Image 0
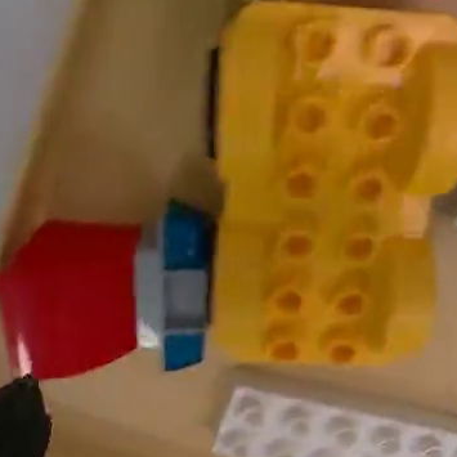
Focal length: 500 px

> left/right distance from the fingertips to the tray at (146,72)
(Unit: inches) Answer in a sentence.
For the fingers to line up with the tray at (146,72), the hand should shift 1.3 inches to the left.
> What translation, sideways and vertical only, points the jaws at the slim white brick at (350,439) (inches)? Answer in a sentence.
Along its own axes, the gripper should go toward the slim white brick at (350,439) by 1.1 inches to the right and 2.9 inches down.
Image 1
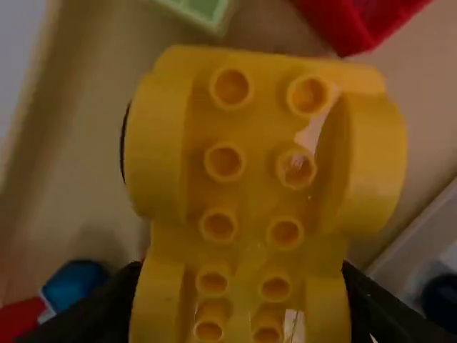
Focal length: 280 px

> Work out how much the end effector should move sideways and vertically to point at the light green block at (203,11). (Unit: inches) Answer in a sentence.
Depth aside, aligning with the light green block at (203,11) needs a move of 0.3 inches to the left and 3.0 inches up.
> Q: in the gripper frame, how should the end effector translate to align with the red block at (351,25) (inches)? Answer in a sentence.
Aiming the tool tip at the red block at (351,25) without moving forward requires 0.9 inches to the right and 3.0 inches up.
